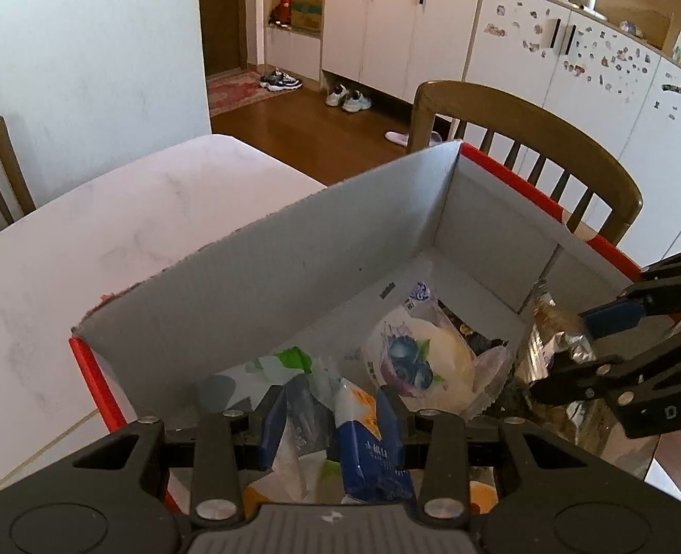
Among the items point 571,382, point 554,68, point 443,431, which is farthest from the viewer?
point 554,68

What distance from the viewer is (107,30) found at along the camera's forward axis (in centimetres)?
66.7

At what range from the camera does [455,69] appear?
1.54 metres

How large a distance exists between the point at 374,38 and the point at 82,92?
4.962 ft

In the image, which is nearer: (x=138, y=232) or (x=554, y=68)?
(x=138, y=232)

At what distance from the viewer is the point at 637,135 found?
1.06 meters

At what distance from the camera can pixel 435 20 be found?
1.45 m

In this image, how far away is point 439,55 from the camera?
1554mm

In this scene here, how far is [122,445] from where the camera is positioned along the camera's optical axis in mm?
75

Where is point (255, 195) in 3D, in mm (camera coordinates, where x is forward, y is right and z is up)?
(346, -78, 76)

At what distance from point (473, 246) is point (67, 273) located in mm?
332

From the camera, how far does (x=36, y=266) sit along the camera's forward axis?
0.899 feet

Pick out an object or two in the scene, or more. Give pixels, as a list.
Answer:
- biscuit pack (369,453)

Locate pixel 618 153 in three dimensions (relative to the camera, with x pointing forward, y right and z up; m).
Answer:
(1.174, 1.091, 0.501)

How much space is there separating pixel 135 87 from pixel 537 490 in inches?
42.92

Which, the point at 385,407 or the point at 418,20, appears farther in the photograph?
the point at 418,20

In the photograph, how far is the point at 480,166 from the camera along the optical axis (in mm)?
242

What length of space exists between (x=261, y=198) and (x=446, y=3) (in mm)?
1624
